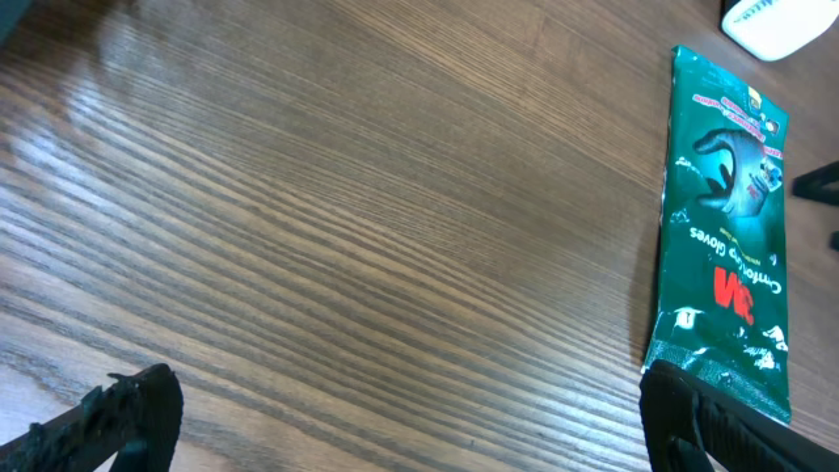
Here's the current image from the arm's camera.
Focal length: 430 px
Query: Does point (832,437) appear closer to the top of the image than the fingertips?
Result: no
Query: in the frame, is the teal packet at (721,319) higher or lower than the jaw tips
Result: higher
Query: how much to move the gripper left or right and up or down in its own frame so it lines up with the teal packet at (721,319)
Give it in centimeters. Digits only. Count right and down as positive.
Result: (23, 12)
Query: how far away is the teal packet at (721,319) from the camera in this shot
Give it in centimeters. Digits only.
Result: 32
